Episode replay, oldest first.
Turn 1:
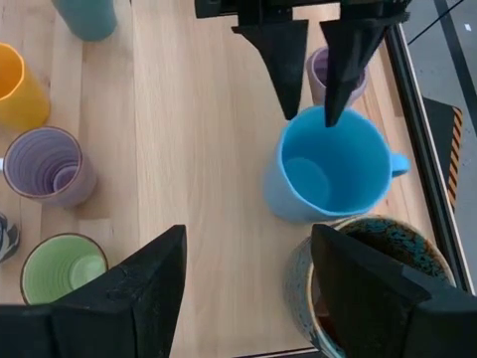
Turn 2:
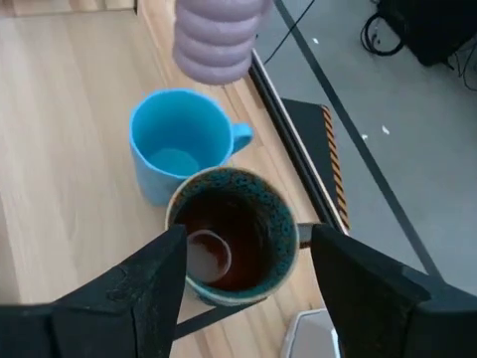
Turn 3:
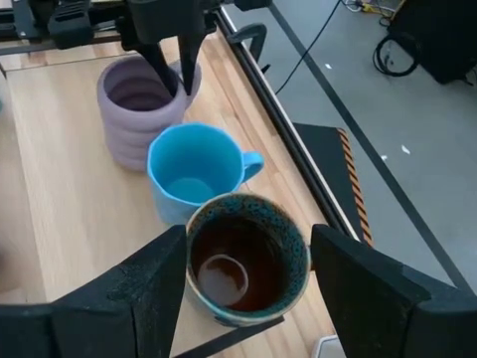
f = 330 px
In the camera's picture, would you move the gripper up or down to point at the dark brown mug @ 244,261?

Down.

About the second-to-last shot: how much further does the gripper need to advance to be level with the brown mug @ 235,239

18 centimeters.

